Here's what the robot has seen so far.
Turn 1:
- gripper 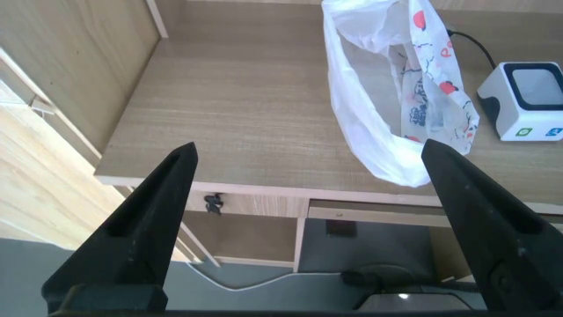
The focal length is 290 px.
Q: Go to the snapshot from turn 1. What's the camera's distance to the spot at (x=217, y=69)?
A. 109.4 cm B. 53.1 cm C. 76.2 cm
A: B.
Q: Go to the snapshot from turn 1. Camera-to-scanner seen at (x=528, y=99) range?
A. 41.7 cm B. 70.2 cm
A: A.
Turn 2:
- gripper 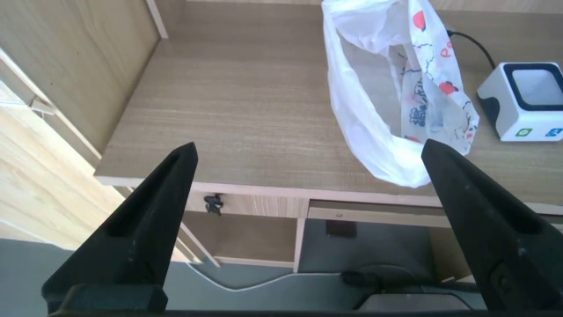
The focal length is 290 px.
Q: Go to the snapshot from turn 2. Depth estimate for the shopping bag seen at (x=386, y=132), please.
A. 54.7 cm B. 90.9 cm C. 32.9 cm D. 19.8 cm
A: C.
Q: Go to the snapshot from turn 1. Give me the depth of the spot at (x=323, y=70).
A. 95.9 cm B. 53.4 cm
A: B.
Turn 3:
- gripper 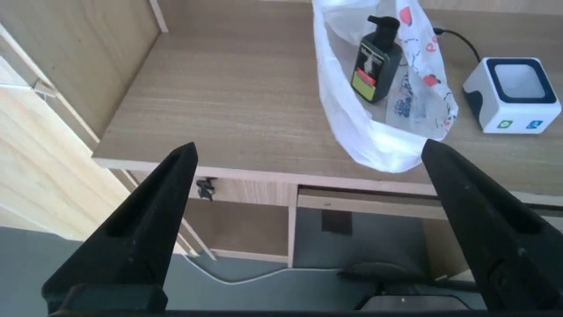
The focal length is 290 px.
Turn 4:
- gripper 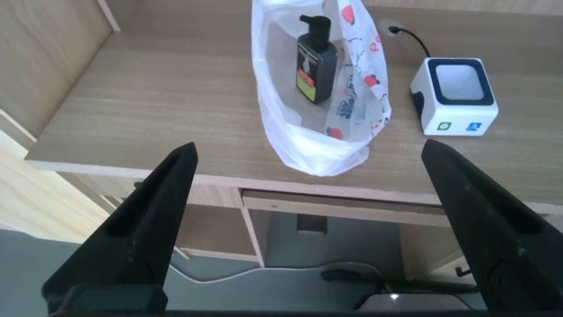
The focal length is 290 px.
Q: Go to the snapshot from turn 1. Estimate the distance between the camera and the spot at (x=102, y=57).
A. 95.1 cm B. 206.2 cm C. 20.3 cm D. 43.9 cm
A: D.
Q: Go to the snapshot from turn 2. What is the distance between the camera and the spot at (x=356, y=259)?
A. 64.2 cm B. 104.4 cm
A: B.
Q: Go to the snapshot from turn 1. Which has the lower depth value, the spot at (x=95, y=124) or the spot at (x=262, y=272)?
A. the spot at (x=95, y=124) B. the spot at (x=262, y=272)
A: A.
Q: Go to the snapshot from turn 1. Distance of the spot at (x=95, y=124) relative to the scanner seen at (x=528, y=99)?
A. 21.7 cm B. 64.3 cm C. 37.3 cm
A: B.
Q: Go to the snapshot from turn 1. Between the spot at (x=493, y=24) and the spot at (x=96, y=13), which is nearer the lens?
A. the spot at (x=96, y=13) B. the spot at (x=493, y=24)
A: A.
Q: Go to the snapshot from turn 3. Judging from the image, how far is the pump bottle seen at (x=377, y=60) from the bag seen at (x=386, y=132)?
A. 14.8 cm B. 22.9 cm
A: A.
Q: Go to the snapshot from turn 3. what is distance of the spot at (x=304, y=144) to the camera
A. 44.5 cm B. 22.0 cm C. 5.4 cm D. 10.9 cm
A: A.
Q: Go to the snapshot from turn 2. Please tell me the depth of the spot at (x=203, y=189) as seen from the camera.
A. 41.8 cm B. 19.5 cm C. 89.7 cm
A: A.
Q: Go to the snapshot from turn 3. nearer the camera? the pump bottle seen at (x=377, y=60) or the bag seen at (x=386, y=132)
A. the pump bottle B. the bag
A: B.
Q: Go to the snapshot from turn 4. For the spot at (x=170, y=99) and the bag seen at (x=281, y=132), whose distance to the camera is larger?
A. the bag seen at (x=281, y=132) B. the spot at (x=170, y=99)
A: B.
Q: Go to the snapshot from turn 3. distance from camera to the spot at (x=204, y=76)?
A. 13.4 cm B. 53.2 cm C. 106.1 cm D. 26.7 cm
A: B.
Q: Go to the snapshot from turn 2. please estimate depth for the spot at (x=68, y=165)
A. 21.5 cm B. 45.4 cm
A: B.
